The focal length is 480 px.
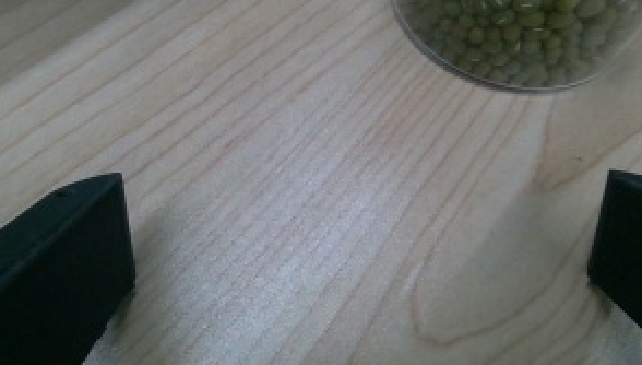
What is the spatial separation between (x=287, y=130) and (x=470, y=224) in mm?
44

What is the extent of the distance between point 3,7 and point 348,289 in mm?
111

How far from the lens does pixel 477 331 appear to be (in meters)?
0.088

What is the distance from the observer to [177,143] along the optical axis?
10.2 centimetres

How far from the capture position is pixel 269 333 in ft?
0.284

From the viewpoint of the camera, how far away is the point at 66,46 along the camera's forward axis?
112 millimetres

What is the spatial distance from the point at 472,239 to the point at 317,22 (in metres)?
0.065

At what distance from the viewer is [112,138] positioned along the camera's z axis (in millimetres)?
102

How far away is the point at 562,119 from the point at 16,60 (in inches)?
5.11

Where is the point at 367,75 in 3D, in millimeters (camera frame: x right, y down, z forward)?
(11, -26, 113)

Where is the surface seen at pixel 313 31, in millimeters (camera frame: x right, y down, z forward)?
(-2, -38, 118)

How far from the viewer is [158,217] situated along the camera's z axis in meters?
0.094

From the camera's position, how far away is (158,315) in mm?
86

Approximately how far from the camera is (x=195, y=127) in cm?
10.4

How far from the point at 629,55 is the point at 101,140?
13.0cm

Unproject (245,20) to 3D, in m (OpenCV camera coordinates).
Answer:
(-0.019, -0.041, 0.119)

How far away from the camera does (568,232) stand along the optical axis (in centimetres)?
9.7

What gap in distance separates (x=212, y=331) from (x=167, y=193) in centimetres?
2.9
